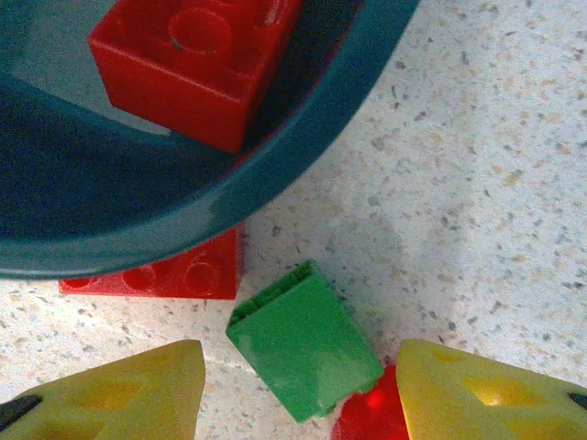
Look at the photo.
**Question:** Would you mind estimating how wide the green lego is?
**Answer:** 3.2 cm.

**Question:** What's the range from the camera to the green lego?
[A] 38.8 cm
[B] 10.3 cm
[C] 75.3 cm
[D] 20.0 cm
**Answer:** B

